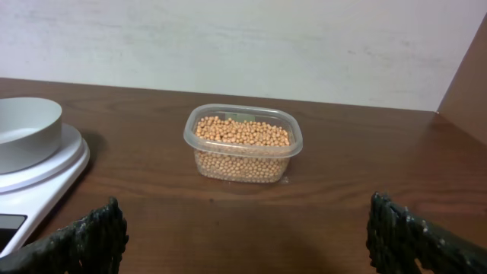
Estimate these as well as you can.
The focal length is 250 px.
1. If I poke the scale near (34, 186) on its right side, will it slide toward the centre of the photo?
no
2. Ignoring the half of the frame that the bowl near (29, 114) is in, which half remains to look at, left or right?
right
